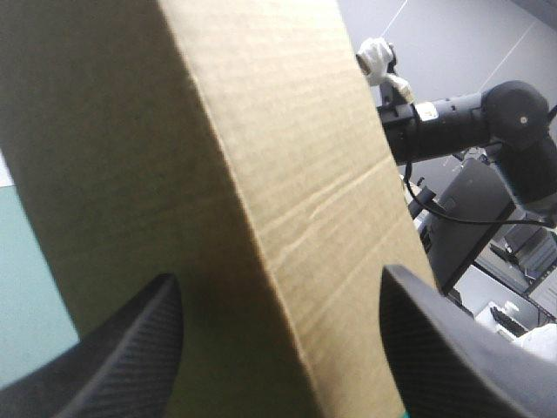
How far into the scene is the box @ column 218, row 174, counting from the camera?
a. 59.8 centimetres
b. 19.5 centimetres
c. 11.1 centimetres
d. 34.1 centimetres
c.
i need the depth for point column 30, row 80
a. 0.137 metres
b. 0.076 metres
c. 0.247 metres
a.
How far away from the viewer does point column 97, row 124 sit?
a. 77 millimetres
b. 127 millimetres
b.
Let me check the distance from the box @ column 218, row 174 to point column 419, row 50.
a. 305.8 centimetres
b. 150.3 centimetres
a.
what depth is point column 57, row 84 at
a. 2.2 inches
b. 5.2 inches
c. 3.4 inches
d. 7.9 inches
b.
